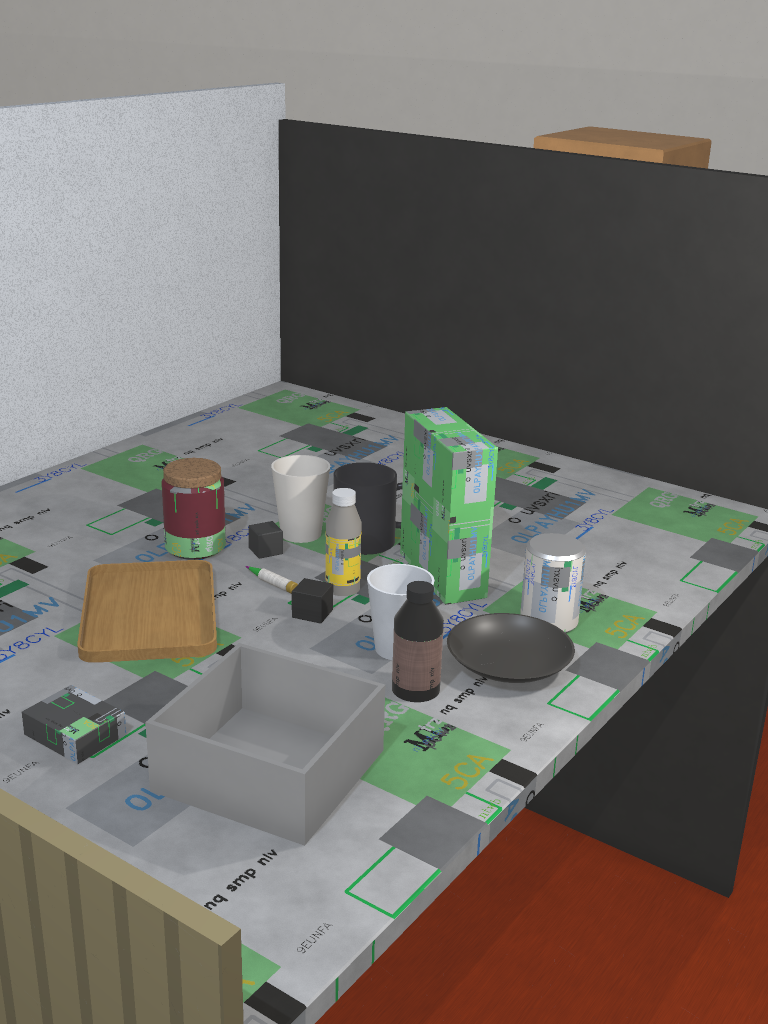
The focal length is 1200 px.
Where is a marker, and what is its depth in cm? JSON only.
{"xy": [273, 579], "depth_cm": 159.9}
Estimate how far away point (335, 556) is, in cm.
156.5
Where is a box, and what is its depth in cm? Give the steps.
Pixel: (448, 502)
Edge pixels: (445, 604), (452, 412)
Apparent size = sqrt((452 - 445)^2 + (604 - 412)^2) = 192 px
True size: about 25.5 cm
Distance = focal length * true size / apparent size = 1200 * 25.5 / 192 = 159.4 cm
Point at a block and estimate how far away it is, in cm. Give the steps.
Pixel: (312, 600)
Edge pixels: (292, 596), (332, 604)
Apparent size = sqrt((332 - 292)^2 + (604 - 596)^2) = 41 px
True size: about 5.3 cm
Distance = focal length * true size / apparent size = 1200 * 5.3 / 41 = 155.1 cm
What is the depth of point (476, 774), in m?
1.244
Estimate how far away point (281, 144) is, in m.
2.204
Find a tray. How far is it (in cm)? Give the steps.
Pixel: (148, 611)
Edge pixels: (82, 614), (214, 606)
Apparent size = sqrt((214 - 82)^2 + (614 - 606)^2) = 132 px
True size: about 16.5 cm
Distance = focal length * true size / apparent size = 1200 * 16.5 / 132 = 150.0 cm
